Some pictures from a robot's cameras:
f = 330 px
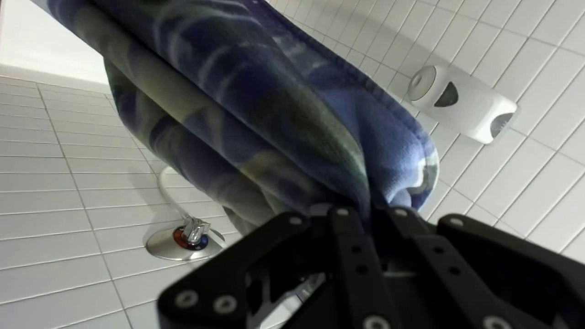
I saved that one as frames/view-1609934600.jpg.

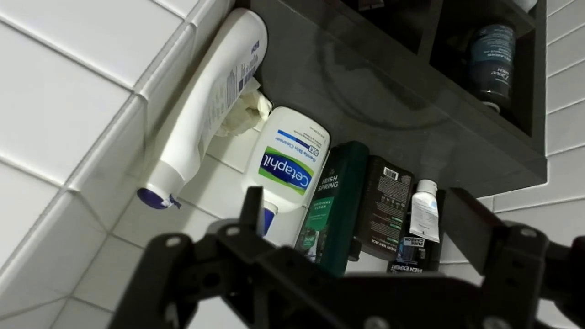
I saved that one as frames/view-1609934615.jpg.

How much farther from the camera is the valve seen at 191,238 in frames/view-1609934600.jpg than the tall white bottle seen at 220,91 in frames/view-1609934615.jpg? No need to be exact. 50 centimetres.
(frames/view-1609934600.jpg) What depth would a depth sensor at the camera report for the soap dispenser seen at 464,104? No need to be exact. 91 centimetres.
